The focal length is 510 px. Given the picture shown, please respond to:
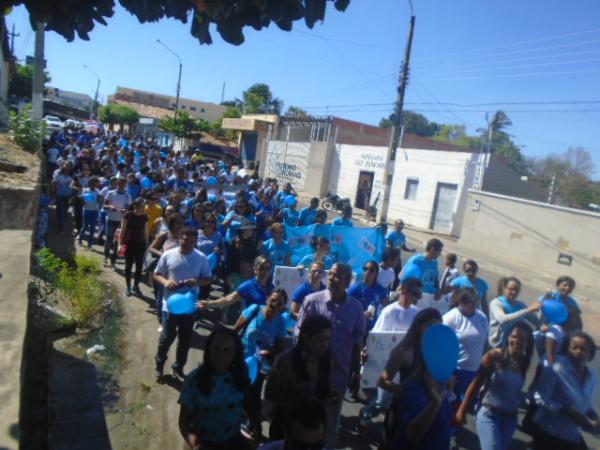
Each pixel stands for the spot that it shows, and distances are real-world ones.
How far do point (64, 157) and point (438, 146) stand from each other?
3621 centimetres

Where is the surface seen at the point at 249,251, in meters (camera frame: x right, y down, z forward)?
(-0.78, 0.41, 7.83)

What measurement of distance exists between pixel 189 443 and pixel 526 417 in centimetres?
272

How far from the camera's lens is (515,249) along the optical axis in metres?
18.5

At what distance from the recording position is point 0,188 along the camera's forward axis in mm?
5703

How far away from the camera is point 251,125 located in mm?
43188

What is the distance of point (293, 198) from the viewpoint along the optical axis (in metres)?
11.9

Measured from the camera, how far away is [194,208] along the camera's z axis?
8055 mm

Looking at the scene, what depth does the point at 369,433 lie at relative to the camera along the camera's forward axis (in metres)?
4.69

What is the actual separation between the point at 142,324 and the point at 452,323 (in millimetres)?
4096

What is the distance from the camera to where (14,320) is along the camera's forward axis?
3.45 meters

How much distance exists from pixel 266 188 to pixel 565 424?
11.1 m

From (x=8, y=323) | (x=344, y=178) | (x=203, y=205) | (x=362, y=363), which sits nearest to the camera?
(x=8, y=323)

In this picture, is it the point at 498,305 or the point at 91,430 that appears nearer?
the point at 91,430

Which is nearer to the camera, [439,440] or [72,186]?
[439,440]

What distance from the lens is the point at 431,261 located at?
261 inches

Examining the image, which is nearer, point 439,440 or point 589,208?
point 439,440

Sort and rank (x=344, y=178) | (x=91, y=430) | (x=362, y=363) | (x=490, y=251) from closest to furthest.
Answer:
1. (x=91, y=430)
2. (x=362, y=363)
3. (x=490, y=251)
4. (x=344, y=178)

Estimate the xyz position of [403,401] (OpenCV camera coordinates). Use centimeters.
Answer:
(57, 97, 278)

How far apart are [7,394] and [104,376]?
275 cm

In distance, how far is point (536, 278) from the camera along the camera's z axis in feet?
52.0

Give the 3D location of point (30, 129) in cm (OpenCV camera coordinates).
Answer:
(-549, -194, 1033)

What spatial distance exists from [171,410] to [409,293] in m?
2.46
